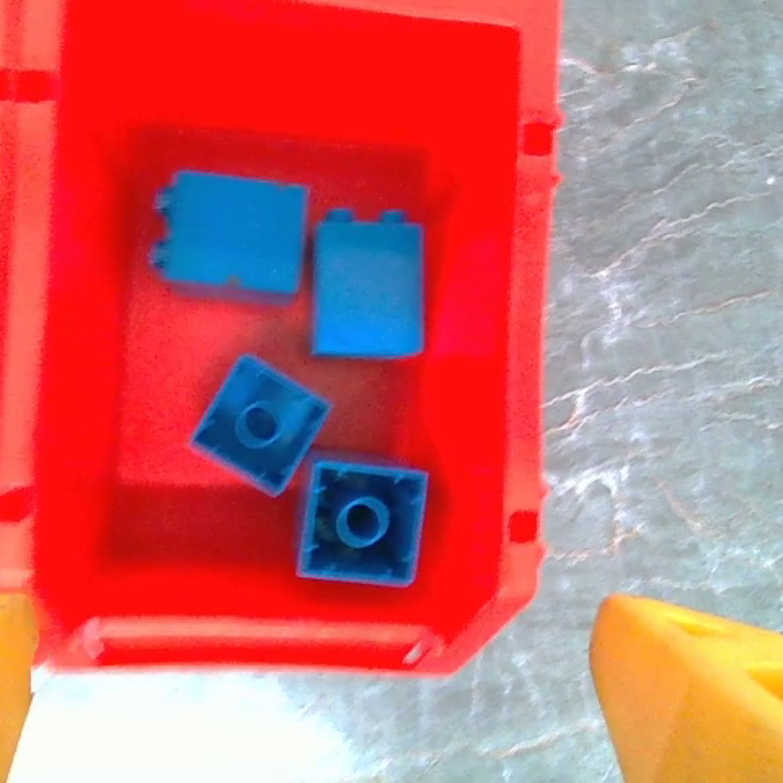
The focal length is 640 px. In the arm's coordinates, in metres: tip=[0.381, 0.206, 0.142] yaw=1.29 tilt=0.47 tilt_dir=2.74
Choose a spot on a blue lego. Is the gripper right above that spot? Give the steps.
Blue lego: pixel (260, 428)
Where the gripper would land: (298, 519)
Error right in the image: about -0.011 m
Error up in the image: about 0.024 m
Image right, in the arm's axes = (cos(yaw), sin(yaw)) = (cos(1.29), sin(1.29)) = (0.277, 0.961)
Image up, in the arm's axes = (-sin(yaw), cos(yaw)) = (-0.961, 0.277)
Move = error right * image right + error up * image up = -0.011 * (0.277, 0.961) + 0.024 * (-0.961, 0.277) = (-0.026, -0.004) m
Target = tip + move = (0.381, 0.206) + (-0.026, -0.004) = (0.355, 0.202) m
Length of the move = sqrt((-0.026)^2 + (-0.004)^2) = 0.026 m
Lined up (within 0.02 m)? 0.026 >= 0.02, so no
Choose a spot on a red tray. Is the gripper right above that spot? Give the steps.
Red tray: pixel (67, 362)
Where the gripper would land: (298, 519)
Error right in the image: about -0.055 m
Error up in the image: about 0.041 m
Image right, in the arm's axes = (cos(yaw), sin(yaw)) = (cos(1.29), sin(1.29)) = (0.277, 0.961)
Image up, in the arm's axes = (-sin(yaw), cos(yaw)) = (-0.961, 0.277)
Move = error right * image right + error up * image up = -0.055 * (0.277, 0.961) + 0.041 * (-0.961, 0.277) = (-0.055, -0.041) m
Target = tip + move = (0.381, 0.206) + (-0.055, -0.041) = (0.326, 0.165) m
Length of the move = sqrt((-0.055)^2 + (-0.041)^2) = 0.069 m
Lined up (within 0.02 m)? 0.069 >= 0.02, so no
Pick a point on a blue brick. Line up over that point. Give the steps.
Blue brick: pixel (364, 506)
Where the gripper would land: (298, 519)
Error right in the image: about 0.019 m
Error up in the image: about 0.002 m
Image right, in the arm's axes = (cos(yaw), sin(yaw)) = (cos(1.29), sin(1.29)) = (0.277, 0.961)
Image up, in the arm's axes = (-sin(yaw), cos(yaw)) = (-0.961, 0.277)
Move = error right * image right + error up * image up = 0.019 * (0.277, 0.961) + 0.002 * (-0.961, 0.277) = (0.003, 0.019) m
Target = tip + move = (0.381, 0.206) + (0.003, 0.019) = (0.384, 0.225) m
Length of the move = sqrt(0.003^2 + 0.019^2) = 0.019 m
Lined up to begin with (within 0.02 m)? 0.019 < 0.02, so yes
